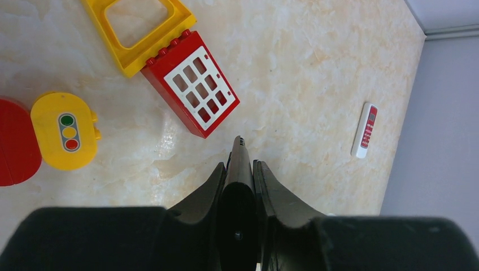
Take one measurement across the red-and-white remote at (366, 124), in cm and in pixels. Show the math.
Real size ≈ 13.2 cm
Endpoints: (357, 156), (372, 104)
Size in pixels = sqrt((372 - 357)^2 + (156 - 104)^2) = 54 px
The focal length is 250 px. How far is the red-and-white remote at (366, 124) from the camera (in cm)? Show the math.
Depth = focal length * real size / size in pixels = 250 * 13.2 / 54 = 61.1 cm
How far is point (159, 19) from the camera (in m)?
0.249
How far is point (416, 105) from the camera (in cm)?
81.7
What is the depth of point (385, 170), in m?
0.766
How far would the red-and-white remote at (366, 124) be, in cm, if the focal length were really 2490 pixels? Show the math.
Depth = focal length * real size / size in pixels = 2490 * 13.2 / 54 = 608.7 cm
